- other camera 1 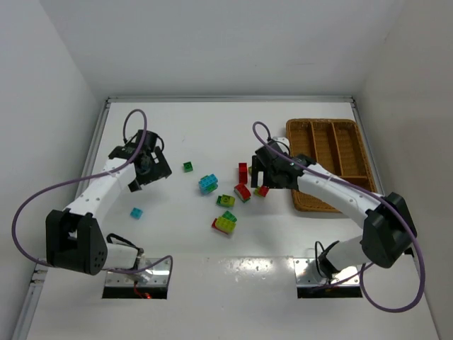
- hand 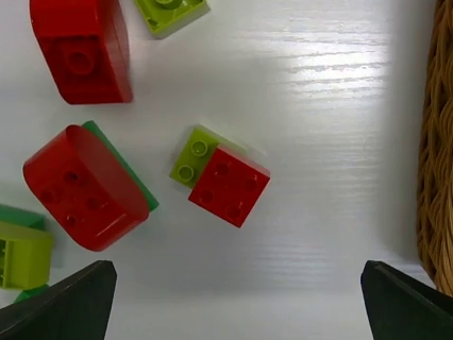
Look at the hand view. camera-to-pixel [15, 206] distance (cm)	26.5
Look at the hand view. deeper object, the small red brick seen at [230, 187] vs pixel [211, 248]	pixel [211, 248]
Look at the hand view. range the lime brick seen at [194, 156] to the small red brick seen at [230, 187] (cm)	3.0
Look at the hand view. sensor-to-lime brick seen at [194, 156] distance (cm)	23.0
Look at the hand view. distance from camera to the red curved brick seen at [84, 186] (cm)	20.8
